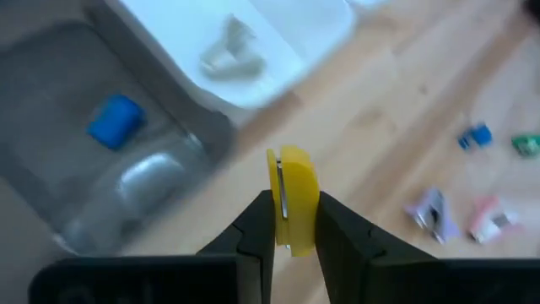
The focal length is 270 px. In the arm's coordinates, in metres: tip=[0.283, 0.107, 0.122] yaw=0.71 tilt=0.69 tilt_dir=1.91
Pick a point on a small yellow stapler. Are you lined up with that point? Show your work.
Small yellow stapler: pixel (292, 198)
Spot straight below the gripper: (240, 220)
Gap right in the picture ≈ -0.007 m, after correcting for the viewing angle (in raw pixels, the point is right of the landing spot)
Gap up in the picture ≈ -0.001 m
Picture right, in the arm's axes = (cos(yaw), sin(yaw)) = (cos(0.71), sin(0.71)) = (0.758, 0.652)
Picture up, in the arm's axes = (-sin(yaw), cos(yaw)) = (-0.652, 0.758)
Move = gap right × picture right + gap up × picture up = -0.007 × (0.758, 0.652) + (-0.001) × (-0.652, 0.758) = (-0.005, -0.005) m
New position = tip + move = (0.283, 0.107) + (-0.005, -0.005) = (0.278, 0.102) m
Length of the move = √((-0.005)² + (-0.005)²) = 0.007 m
Lined up (within 0.02 m)? 0.007 < 0.02, so yes
